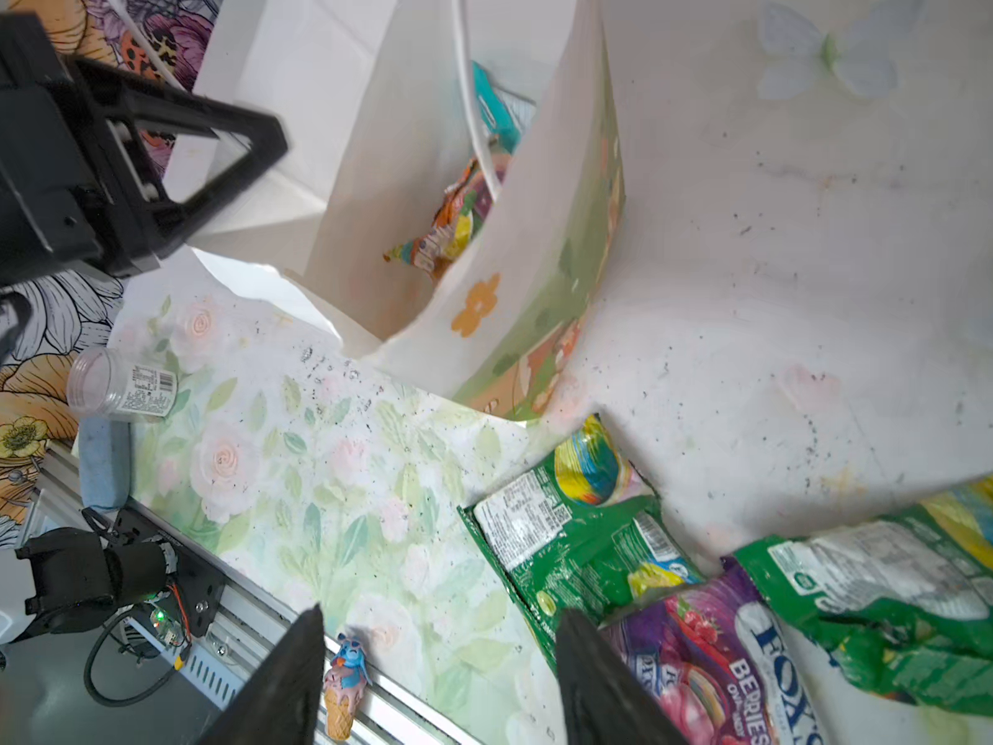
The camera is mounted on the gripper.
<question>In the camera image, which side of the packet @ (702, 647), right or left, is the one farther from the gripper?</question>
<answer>Right.</answer>
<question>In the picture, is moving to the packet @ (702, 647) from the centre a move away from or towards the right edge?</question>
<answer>Towards.</answer>
